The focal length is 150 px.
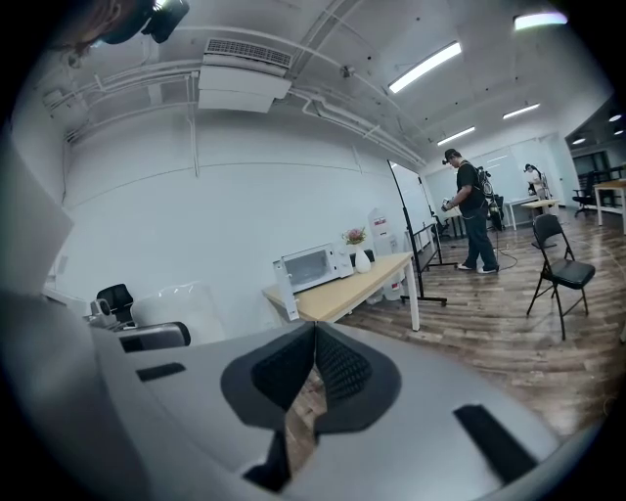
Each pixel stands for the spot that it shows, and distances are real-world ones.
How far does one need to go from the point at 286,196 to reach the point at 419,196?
1915mm

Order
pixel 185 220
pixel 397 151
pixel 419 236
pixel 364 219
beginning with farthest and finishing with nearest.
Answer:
pixel 419 236, pixel 397 151, pixel 364 219, pixel 185 220

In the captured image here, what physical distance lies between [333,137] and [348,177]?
0.894 metres

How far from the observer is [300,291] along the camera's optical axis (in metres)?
0.960

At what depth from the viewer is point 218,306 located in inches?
46.42

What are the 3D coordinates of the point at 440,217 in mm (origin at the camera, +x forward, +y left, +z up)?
(4162, -4330, 1114)

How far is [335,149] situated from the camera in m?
2.339

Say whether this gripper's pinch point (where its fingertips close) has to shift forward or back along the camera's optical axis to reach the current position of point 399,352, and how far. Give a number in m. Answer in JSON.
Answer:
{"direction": "back", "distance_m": 0.047}

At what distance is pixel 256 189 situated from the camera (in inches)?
60.01

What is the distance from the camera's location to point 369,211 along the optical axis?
2555mm

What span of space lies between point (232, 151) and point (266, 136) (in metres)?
0.557

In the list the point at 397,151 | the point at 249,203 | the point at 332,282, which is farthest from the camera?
the point at 397,151

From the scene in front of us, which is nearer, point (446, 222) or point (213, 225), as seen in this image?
point (213, 225)

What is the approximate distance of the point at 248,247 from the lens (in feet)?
4.633

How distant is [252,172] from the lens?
1520 millimetres

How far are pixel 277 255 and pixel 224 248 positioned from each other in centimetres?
54.4

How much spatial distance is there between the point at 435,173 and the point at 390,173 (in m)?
2.249

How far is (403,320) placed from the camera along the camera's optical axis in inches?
53.95

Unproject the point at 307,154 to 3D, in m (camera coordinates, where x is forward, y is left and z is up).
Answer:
(1.991, 0.123, 1.441)

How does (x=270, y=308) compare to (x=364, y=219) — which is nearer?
(x=270, y=308)

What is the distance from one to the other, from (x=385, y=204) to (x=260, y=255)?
2767 mm

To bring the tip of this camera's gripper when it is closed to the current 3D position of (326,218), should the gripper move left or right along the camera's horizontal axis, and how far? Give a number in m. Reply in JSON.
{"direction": "right", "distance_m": 0.150}

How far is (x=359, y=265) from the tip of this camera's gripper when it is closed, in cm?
92.8

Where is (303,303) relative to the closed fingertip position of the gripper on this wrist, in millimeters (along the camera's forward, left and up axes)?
(624, 55, -225)

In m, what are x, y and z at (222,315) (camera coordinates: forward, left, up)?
(1.185, 0.876, -0.619)

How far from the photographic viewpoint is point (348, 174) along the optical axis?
2409 mm

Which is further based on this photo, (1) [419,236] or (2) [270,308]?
(1) [419,236]
